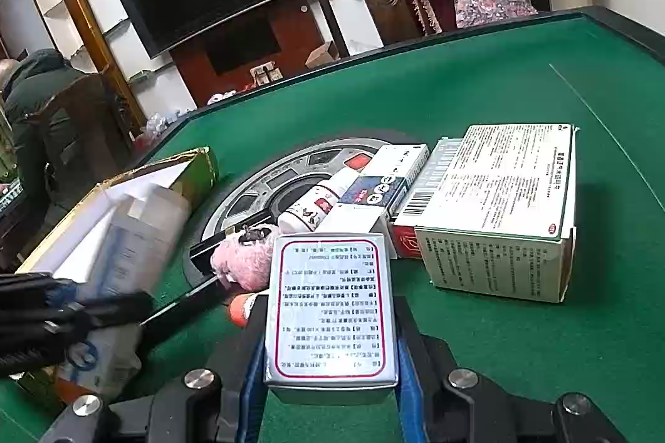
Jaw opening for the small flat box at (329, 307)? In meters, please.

0.03

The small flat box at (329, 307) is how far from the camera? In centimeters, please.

10

